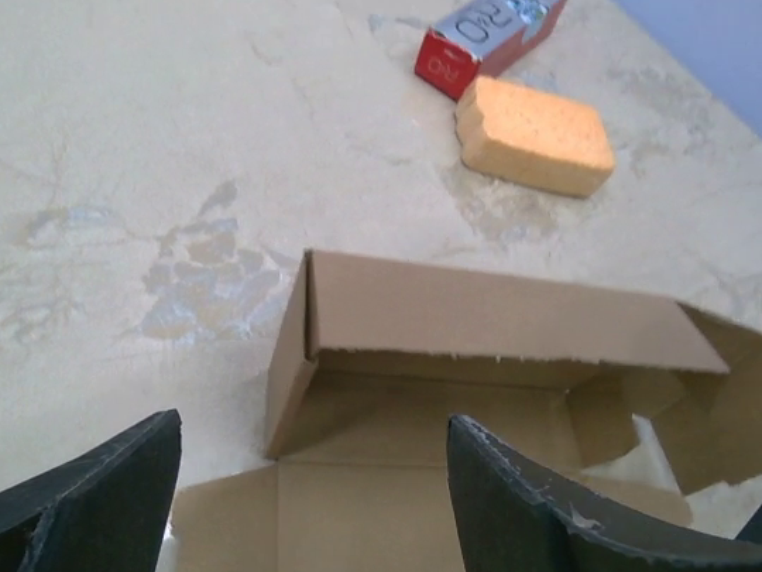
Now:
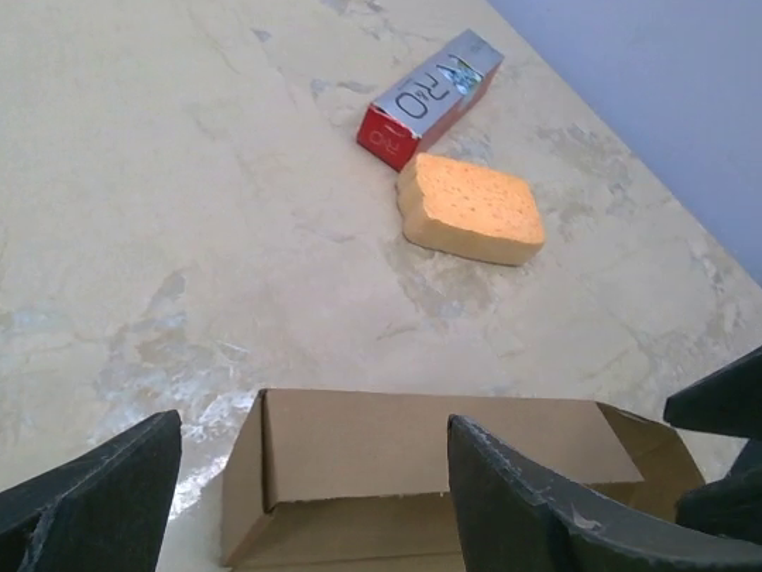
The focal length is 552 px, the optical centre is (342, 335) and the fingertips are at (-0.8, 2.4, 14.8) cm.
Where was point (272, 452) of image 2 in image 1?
[315, 307]
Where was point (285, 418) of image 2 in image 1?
[331, 276]
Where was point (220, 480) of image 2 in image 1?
[265, 379]
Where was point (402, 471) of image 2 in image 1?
[457, 333]
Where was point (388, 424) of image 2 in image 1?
[442, 292]
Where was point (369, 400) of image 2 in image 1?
[422, 270]
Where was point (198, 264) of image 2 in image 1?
[250, 176]
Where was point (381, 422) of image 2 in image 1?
[434, 290]
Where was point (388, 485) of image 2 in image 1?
[441, 344]
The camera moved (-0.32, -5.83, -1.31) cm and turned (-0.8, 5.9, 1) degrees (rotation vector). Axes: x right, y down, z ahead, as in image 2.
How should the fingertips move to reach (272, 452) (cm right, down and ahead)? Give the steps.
Match in image 1: (315, 307)
Lens distortion: small
Without the rotation = (315, 307) rotated by (0.8, -5.9, -1) degrees = (257, 300)
Parallax in y = 300 - 452 = -152 px
Pixels from centre = 300 - 335 = -35 px
Depth = (focal length * move down - pixels from centre * move ahead) / parallax = (552 * (-5.83) - (-35) * (-1.31)) / (-152) = (-3218.16 - 45.85) / (-152) = -3264.01 / (-152) = 21.5 cm
Right of the camera = (x - centre x) * depth / focal length = (272 - 342) * 21.5 / 552 = -2.7 cm
Down from the camera = (y - centre y) * depth / focal length = (452 - 335) * 21.5 / 552 = 4.6 cm
Offset = (right, down, depth) - fingertips = (-2.7, 4.6, 21.5) - (-0.8, 2.4, 14.8) = (-1.9, 2.2, 6.7) cm
Would the fingertips close on that exact spot? no
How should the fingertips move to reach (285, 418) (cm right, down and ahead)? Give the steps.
Match in image 1: (331, 276)
Lens distortion: small
Without the rotation = (331, 276) rotated by (0.8, -5.9, -1) degrees = (273, 268)
Parallax in y = 268 - 418 = -150 px
Pixels from centre = 268 - 335 = -67 px
Depth = (focal length * move down - pixels from centre * move ahead) / parallax = (552 * (-5.83) - (-67) * (-1.31)) / (-150) = (-3218.16 - 87.77) / (-150) = -3305.93 / (-150) = 22.0 cm
Right of the camera = (x - centre x) * depth / focal length = (285 - 342) * 22.0 / 552 = -2.3 cm
Down from the camera = (y - centre y) * depth / focal length = (418 - 335) * 22.0 / 552 = 3.3 cm
Offset = (right, down, depth) - fingertips = (-2.3, 3.3, 22.0) - (-0.8, 2.4, 14.8) = (-1.5, 0.9, 7.2) cm
Would the fingertips close on that exact spot? no
